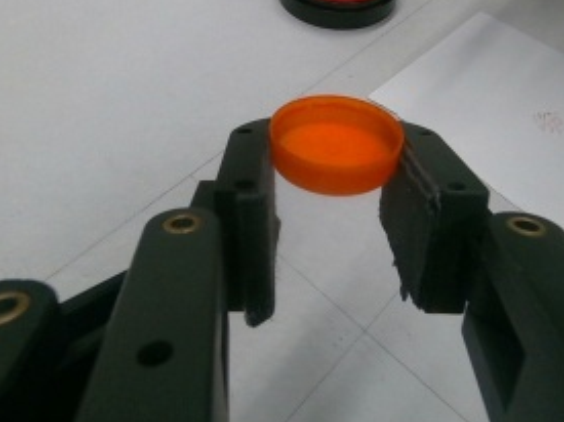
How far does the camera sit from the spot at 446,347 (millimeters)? 148
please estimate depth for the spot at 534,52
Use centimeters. 23.1
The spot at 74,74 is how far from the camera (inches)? 8.5
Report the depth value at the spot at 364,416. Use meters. 0.137
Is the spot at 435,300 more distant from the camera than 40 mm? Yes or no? yes
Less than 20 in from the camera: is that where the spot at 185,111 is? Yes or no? yes
